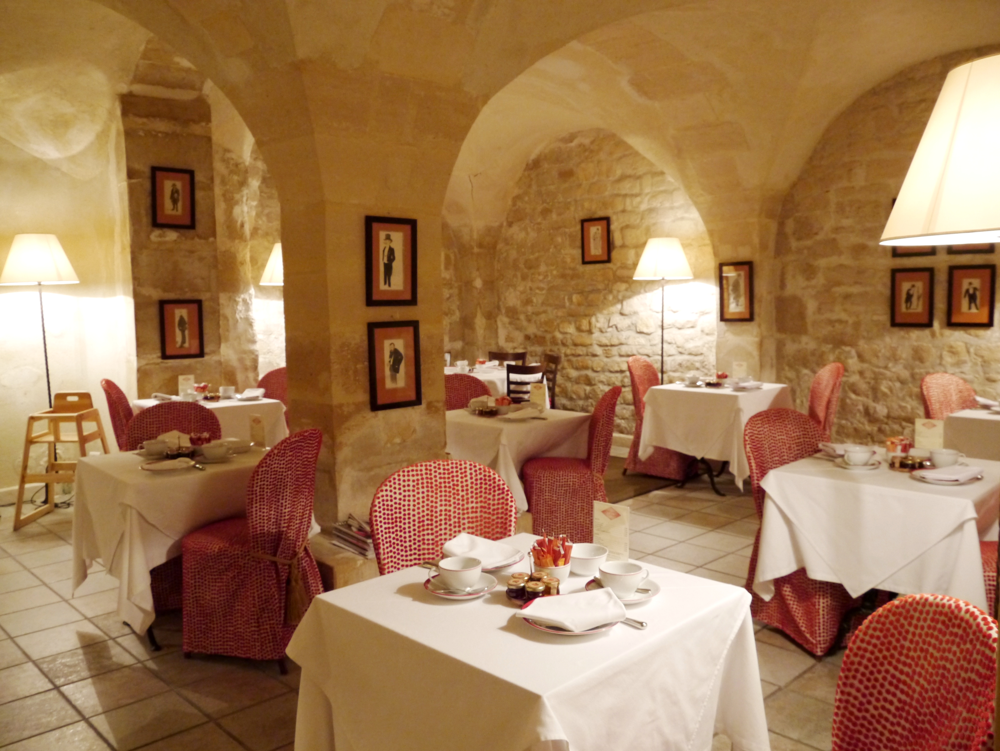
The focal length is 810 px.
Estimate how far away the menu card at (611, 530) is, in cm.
209.0
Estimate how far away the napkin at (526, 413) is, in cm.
498.8
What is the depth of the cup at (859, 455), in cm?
332.2
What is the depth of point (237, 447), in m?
3.63
